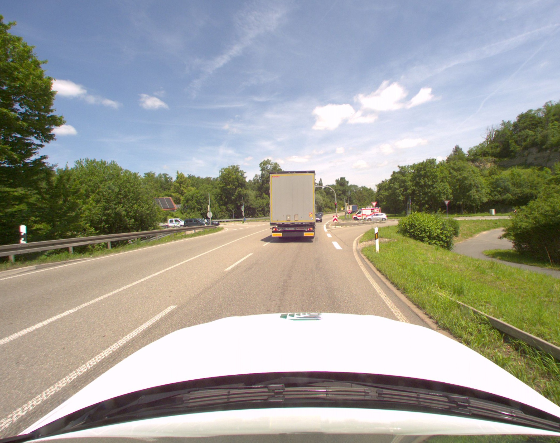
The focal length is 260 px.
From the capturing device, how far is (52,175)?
13.5m

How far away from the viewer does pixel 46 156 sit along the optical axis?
43.7ft

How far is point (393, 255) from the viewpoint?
28.8ft

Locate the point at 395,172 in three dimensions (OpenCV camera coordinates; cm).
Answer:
(2811, -1168, 5992)

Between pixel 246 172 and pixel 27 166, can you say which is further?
pixel 246 172

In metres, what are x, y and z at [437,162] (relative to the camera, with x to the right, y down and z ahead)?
(35.69, -13.14, 55.28)

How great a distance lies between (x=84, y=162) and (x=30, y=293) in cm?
2405

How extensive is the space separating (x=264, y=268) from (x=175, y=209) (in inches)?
2986

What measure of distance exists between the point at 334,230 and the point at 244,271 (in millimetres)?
18744

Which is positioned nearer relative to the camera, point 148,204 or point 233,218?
point 148,204

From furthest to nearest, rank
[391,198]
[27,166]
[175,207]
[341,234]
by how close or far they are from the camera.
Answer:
1. [175,207]
2. [391,198]
3. [341,234]
4. [27,166]

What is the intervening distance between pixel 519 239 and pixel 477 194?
4626cm

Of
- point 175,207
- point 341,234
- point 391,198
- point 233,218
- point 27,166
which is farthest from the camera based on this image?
point 175,207

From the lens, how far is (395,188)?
5917 cm

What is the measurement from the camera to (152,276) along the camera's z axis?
23.0ft

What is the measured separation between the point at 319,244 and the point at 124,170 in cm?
2191

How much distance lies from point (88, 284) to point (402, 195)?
61.4m

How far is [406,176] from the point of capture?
191ft

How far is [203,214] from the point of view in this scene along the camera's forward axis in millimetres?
73359

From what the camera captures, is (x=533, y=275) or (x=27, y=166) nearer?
(x=533, y=275)

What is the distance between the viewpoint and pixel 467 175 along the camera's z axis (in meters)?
51.0

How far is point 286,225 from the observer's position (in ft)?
55.3

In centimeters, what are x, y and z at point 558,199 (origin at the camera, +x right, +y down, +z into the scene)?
(1419, -107, 1203)
